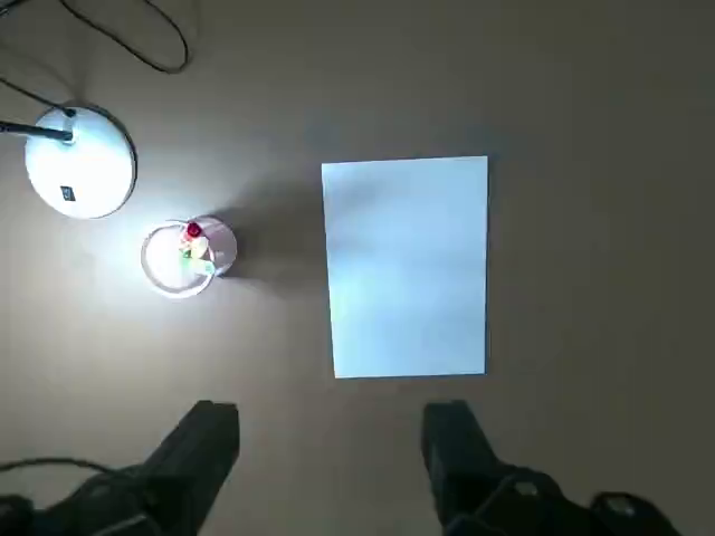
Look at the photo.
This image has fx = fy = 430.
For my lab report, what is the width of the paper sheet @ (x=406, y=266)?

Just about 21.2 centimetres.

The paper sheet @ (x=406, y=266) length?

Around 29.7 centimetres long.

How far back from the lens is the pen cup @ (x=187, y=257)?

Approximately 51.0 centimetres.

